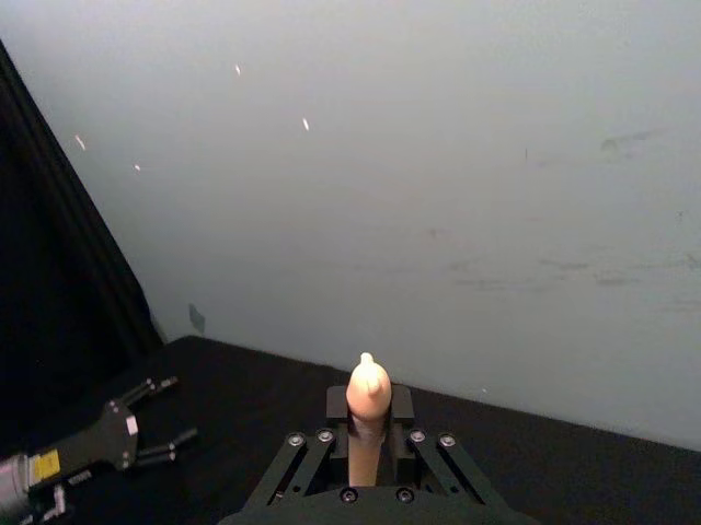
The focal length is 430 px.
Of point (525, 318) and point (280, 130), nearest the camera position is point (525, 318).
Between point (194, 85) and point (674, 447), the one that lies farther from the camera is point (194, 85).
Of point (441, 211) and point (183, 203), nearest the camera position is point (441, 211).
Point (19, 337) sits 34.3 in from the camera.
